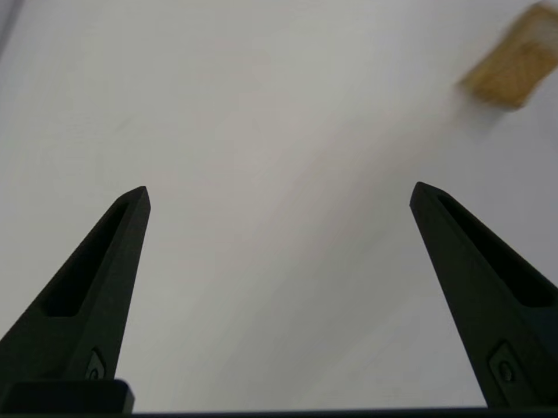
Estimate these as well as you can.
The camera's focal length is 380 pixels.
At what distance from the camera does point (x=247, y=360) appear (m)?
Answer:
Point (x=247, y=360) sits about 0.388 m away.
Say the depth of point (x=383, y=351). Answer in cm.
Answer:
Around 35.9 cm.
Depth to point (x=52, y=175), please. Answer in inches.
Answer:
The camera is 15.1 in from point (x=52, y=175).
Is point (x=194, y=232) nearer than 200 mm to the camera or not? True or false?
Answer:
False.
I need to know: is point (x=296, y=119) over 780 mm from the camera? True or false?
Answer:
False.
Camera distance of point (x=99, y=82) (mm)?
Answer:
Close to 353 mm.
